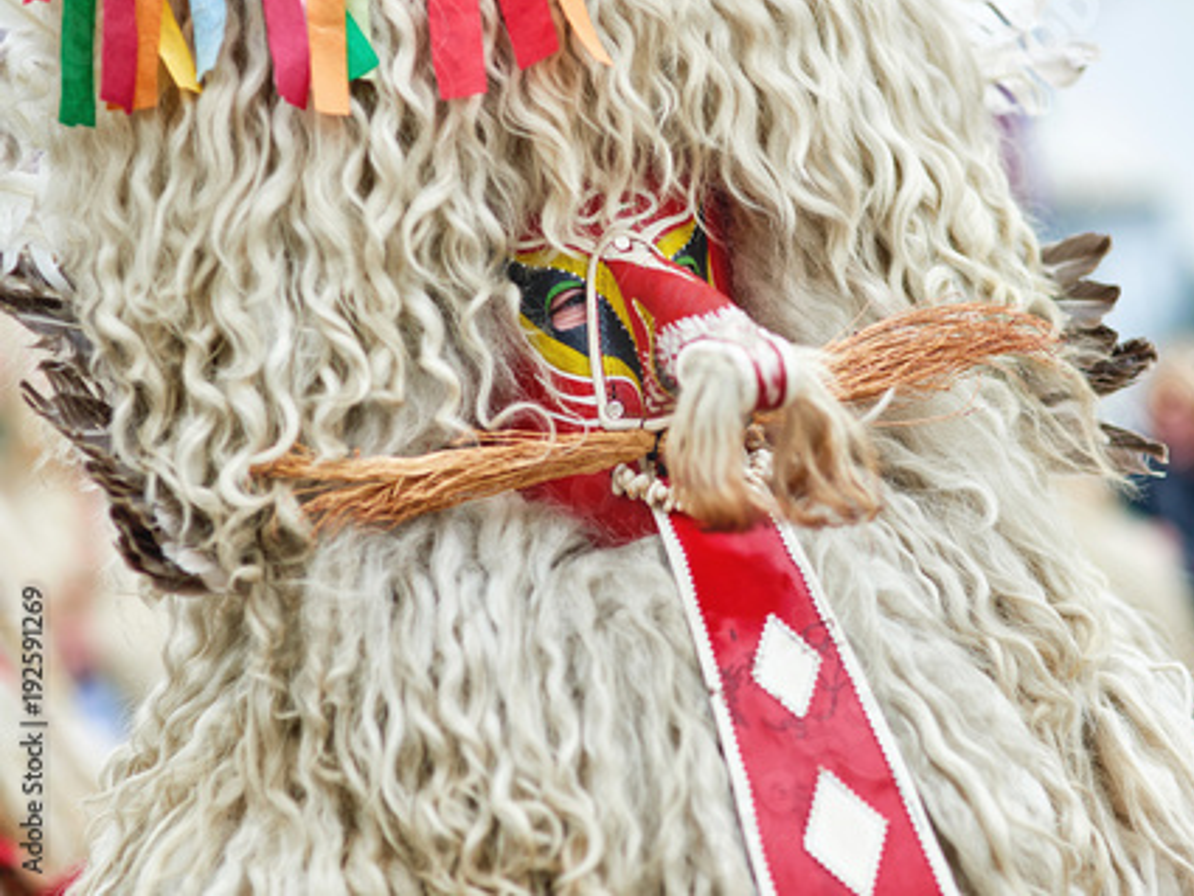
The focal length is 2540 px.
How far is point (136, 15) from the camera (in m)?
1.546
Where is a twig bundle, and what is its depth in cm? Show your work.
Position in the image: (597, 450)
Edges: (304, 506), (1046, 327)
Span in the image = √((1046 - 304)² + (506 - 327)²) = 763 px
True span ≈ 47.0 cm
Depth = focal length × true span / span in the image = 2540 × 47.0 / 763 = 156.5 cm
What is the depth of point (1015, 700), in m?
1.587
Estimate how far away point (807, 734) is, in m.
1.519
